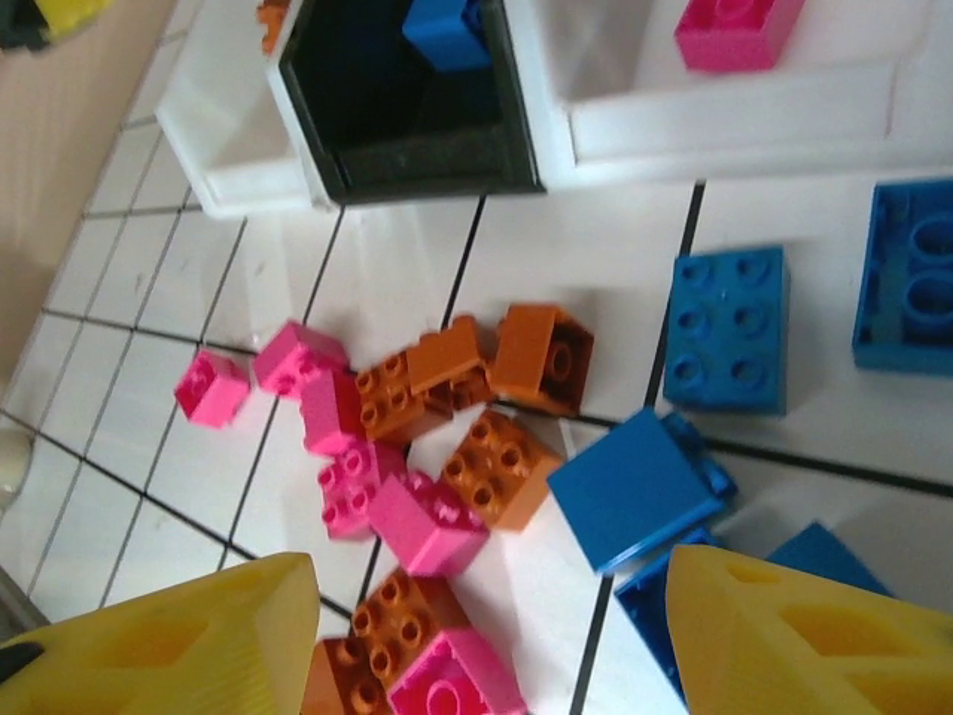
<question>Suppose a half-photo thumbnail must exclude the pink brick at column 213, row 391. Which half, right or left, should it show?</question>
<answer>Right.</answer>
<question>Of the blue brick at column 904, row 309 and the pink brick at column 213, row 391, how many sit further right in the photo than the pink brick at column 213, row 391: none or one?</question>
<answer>One.</answer>
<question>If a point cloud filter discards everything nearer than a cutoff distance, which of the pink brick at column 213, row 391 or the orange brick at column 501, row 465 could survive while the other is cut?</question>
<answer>The pink brick.</answer>
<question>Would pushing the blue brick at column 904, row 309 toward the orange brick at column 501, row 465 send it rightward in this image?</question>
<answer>No.</answer>
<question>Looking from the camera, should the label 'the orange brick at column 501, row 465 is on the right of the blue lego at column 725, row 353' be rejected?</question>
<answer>Yes.</answer>
